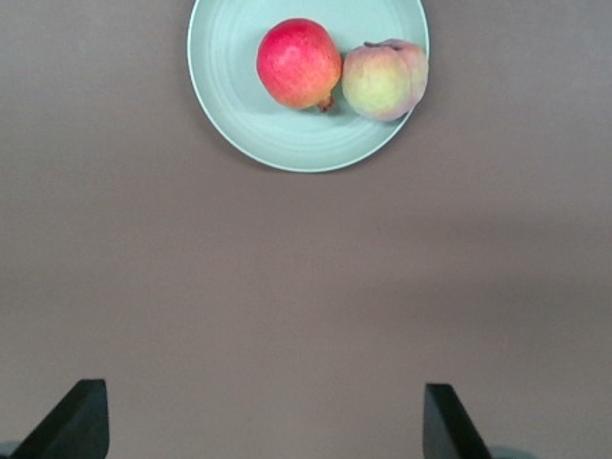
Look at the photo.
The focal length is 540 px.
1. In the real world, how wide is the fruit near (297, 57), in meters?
I'd say 0.074 m.
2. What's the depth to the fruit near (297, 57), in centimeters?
It's about 46.5 cm away.
